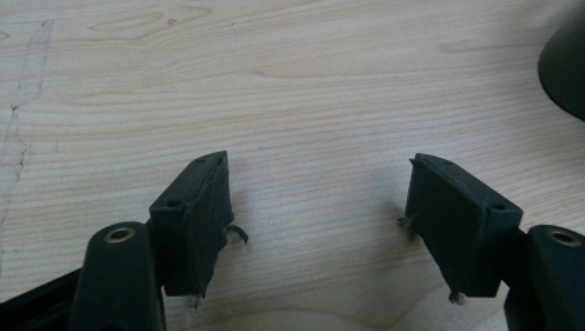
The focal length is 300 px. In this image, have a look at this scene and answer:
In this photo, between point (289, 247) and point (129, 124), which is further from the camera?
point (129, 124)

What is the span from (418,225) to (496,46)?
11.6 cm

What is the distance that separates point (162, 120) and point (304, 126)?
59mm

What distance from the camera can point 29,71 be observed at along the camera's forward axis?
13.7 centimetres

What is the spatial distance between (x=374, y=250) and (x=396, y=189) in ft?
0.081

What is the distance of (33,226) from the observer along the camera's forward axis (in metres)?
0.103

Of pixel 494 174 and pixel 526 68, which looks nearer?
pixel 494 174

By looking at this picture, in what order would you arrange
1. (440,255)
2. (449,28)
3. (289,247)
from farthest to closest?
(449,28), (289,247), (440,255)

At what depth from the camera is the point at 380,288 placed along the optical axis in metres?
0.094

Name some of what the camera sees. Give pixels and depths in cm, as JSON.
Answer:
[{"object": "rack", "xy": [566, 65], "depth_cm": 12.6}]

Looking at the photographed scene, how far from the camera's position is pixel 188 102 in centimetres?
12.9

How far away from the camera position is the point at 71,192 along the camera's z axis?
0.109 metres

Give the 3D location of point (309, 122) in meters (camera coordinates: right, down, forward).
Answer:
(0.007, -0.018, 0.124)

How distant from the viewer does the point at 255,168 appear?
11.4 centimetres

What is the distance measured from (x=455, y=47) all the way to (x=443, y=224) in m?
0.109

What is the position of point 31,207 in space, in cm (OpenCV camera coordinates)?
(-9.3, 1.5, 10.6)

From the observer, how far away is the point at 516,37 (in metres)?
0.150

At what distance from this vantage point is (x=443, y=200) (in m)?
0.077
